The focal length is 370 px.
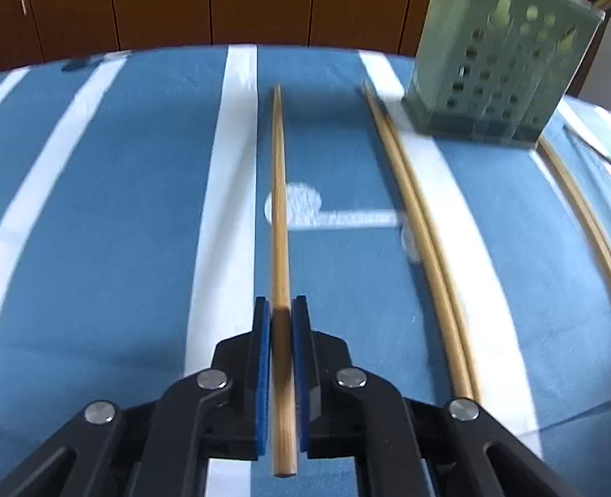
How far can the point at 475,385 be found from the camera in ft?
0.475

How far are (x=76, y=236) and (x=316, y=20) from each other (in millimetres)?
1344

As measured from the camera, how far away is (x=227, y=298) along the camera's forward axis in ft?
0.537

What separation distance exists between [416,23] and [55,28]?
1.483 metres

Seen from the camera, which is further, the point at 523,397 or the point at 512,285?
the point at 512,285

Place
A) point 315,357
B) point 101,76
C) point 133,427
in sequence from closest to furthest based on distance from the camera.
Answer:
point 133,427 < point 315,357 < point 101,76

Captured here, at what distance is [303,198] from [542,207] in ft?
0.596

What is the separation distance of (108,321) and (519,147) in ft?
1.086

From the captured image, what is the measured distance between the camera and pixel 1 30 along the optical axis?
918 millimetres

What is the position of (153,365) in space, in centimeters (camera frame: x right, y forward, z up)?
(-6.3, 13.9, -5.1)

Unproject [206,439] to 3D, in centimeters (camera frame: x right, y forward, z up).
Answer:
(-2.0, 6.7, -4.0)

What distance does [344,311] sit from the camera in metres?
0.166

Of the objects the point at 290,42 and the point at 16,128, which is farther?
the point at 290,42

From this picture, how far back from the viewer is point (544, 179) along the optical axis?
253mm

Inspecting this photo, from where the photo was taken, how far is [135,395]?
130 millimetres

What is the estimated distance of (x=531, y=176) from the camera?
0.824 ft

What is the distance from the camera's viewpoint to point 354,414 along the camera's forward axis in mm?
75

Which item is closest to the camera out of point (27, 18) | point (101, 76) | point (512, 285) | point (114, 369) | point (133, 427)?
point (133, 427)

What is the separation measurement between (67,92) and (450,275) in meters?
0.339

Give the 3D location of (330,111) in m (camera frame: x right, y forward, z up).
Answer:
(0.020, 0.266, 0.105)

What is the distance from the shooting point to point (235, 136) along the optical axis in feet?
0.769

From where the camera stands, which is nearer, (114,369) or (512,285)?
(114,369)
